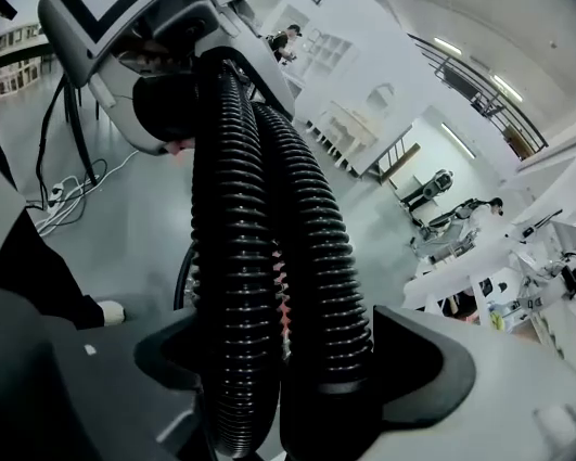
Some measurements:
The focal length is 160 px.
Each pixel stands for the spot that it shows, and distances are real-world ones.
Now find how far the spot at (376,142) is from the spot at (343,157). 0.680 m
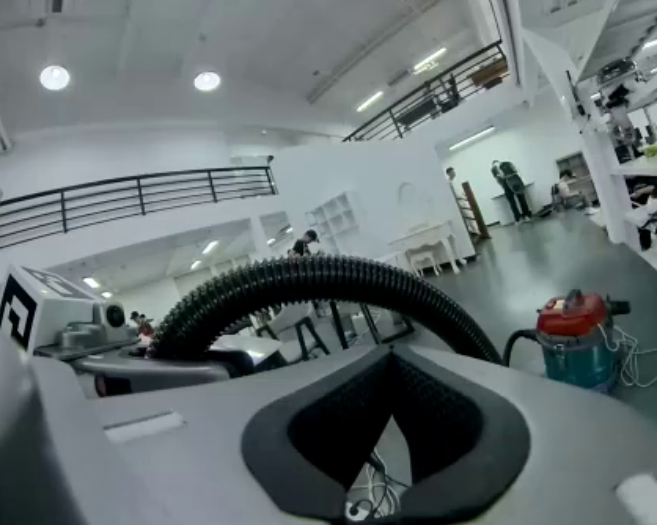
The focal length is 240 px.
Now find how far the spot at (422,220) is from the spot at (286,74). 5.774 m
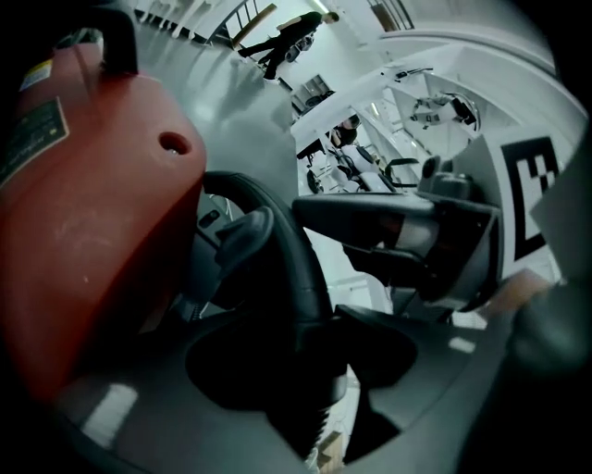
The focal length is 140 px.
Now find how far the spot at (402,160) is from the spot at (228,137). 0.930 m
